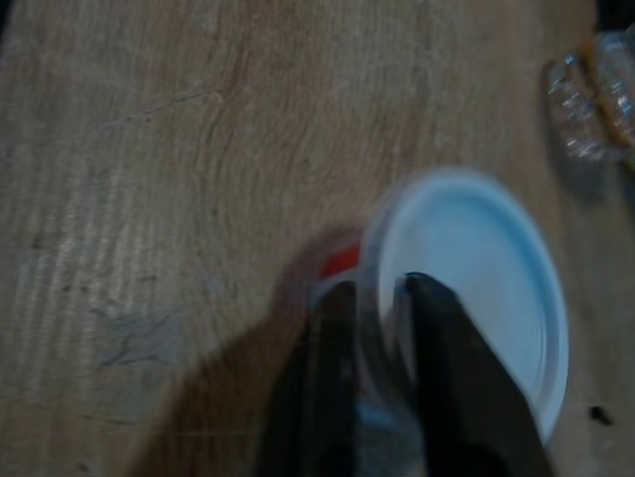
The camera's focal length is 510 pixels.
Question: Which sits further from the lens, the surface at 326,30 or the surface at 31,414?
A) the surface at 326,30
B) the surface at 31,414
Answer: A) the surface at 326,30

